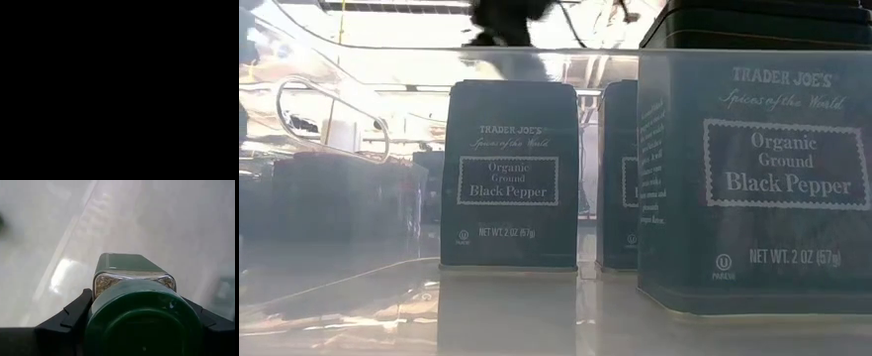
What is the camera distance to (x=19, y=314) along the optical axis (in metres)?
0.258

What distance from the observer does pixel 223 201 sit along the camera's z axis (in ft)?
1.096

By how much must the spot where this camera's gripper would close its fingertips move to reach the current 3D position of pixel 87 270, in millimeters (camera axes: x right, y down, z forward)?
(-60, -16, 171)

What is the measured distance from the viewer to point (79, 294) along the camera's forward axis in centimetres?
27.6

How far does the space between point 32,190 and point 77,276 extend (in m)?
0.171

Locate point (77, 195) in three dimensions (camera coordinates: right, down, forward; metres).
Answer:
(-0.073, -0.132, 0.284)

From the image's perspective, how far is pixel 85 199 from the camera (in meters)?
0.286

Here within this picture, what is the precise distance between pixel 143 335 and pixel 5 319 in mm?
283

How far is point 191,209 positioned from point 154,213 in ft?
0.257

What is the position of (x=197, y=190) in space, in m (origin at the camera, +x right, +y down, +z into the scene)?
(0.163, -0.156, 0.325)

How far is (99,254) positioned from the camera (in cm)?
28.6

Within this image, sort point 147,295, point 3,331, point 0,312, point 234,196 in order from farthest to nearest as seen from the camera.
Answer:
point 234,196 → point 0,312 → point 147,295 → point 3,331

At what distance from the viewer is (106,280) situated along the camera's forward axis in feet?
0.278

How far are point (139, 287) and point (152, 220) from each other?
26.9 centimetres

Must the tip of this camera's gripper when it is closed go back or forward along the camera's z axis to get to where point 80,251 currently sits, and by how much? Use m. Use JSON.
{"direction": "forward", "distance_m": 0.171}

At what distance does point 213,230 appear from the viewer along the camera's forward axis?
1.072 ft

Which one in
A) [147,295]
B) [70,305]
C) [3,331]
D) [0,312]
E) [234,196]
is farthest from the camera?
[234,196]

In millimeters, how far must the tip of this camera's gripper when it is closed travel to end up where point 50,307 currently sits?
205

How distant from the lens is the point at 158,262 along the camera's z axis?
30.4 cm

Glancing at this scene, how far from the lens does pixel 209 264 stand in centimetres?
32.1

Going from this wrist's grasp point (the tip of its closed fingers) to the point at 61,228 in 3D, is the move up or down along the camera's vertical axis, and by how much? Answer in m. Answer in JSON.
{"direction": "up", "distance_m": 0.090}

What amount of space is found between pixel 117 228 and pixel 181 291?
0.566 feet

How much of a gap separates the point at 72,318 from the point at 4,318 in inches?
10.30

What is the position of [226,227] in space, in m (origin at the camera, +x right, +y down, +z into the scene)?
(0.224, -0.083, 0.332)

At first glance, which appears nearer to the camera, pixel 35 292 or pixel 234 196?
pixel 35 292

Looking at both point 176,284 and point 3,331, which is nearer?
point 3,331

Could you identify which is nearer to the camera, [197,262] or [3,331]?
[3,331]
